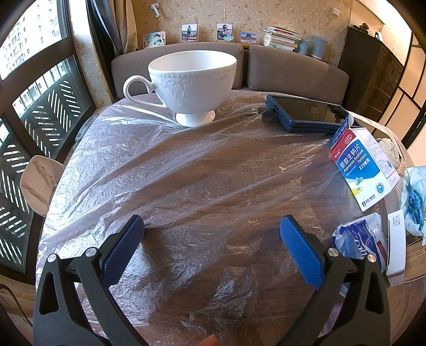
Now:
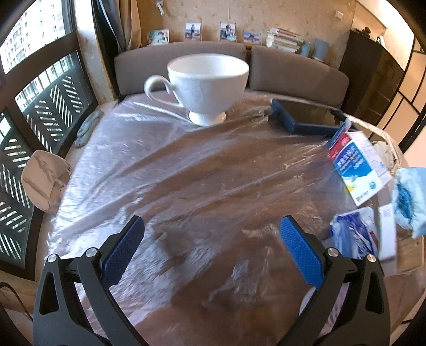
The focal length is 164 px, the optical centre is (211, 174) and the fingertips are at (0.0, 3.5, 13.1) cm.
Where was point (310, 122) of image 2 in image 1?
[309, 119]
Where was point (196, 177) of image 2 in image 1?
[179, 183]
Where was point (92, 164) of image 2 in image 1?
[77, 171]
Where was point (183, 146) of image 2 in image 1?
[167, 149]
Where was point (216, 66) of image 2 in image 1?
[198, 61]
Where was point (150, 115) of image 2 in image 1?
[136, 117]
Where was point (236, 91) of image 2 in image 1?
[222, 87]
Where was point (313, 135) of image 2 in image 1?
[312, 133]
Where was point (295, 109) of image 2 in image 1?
[292, 105]
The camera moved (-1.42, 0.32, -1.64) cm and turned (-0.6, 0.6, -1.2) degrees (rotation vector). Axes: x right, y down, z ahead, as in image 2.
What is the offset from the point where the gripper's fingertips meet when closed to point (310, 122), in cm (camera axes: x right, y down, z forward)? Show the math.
Same point in image 1: (309, 119)
Lens distortion: too large to triangulate
Depth ≈ 17.4 cm
Right of the camera ≈ 12.8 cm
Down from the camera ≈ -6.6 cm
Offset = (right, down, depth) - fingertips = (12.8, -6.6, 17.4) - (0.0, 3.5, 13.1) = (12.8, -10.1, 4.3) cm
Would the fingertips close on that exact spot? no
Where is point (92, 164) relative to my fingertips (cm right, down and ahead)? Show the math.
Same point in image 1: (77, 171)
Lens distortion: too large to triangulate
Depth ≈ 15.2 cm
Right of the camera ≈ -13.6 cm
Down from the camera ≈ -1.1 cm
Offset = (right, down, depth) - fingertips = (-13.6, -1.1, 15.2) - (0.0, 3.5, 13.1) = (-13.6, -4.6, 2.1) cm
Would the fingertips close on that exact spot? no
